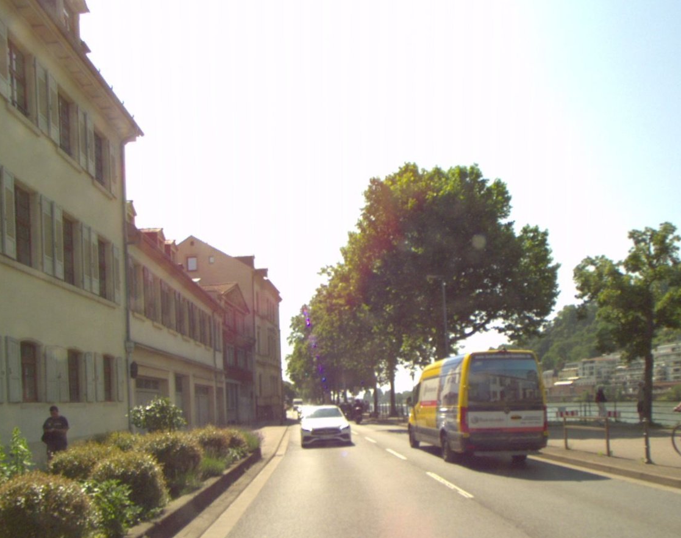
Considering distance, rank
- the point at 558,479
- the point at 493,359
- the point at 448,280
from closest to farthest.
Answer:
the point at 558,479 → the point at 493,359 → the point at 448,280

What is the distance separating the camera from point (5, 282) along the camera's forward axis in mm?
12646

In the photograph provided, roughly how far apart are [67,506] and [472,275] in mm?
28070

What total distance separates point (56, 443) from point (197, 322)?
18.9m

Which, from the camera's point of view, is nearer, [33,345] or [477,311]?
[33,345]

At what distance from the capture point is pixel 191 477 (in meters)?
8.01

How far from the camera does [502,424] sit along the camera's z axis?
36.9 feet

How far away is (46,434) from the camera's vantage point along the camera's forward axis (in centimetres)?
1184

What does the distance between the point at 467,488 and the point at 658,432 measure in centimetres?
1334

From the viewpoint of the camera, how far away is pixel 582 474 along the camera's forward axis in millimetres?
11085

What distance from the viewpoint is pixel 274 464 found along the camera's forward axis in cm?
1450

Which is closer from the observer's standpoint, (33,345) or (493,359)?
(493,359)

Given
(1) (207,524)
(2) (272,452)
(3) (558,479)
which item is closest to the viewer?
(1) (207,524)

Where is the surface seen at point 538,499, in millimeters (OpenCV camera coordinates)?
(3192, 3635, 8332)

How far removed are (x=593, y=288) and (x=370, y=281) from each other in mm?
13163

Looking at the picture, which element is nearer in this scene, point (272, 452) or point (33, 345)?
point (33, 345)

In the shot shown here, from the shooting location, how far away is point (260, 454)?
49.2 ft

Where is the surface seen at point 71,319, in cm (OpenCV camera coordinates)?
(-742, 140, 1529)

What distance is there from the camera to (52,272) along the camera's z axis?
14580mm

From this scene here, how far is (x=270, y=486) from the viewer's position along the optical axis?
10.5 meters

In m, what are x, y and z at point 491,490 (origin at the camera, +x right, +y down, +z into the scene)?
(2.70, 3.88, 9.27)

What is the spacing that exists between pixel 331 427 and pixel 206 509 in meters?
11.3

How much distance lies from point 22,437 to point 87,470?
267 inches
